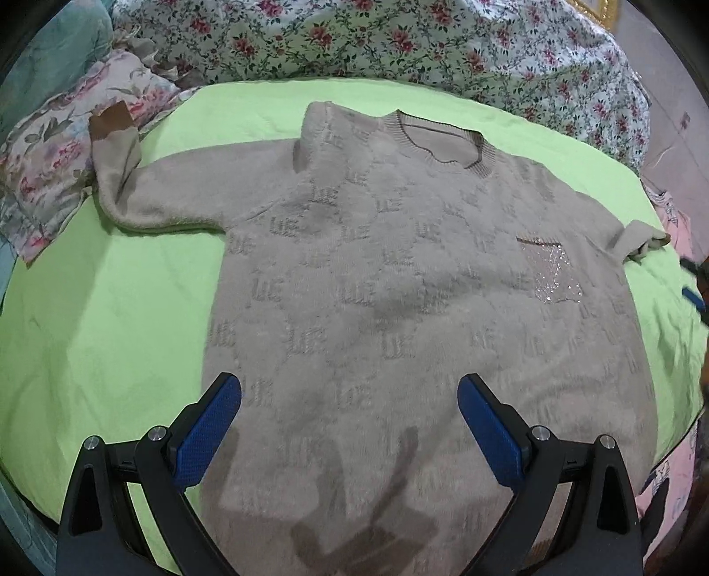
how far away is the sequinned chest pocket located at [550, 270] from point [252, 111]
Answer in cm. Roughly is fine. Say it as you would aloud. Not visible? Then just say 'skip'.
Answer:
forty-five centimetres
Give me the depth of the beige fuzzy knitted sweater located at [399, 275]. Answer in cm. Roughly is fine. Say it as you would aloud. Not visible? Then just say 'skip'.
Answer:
twenty-one centimetres
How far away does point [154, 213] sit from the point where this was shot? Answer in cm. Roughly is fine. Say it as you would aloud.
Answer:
twenty-three centimetres
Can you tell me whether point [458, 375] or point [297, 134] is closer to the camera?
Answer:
point [458, 375]
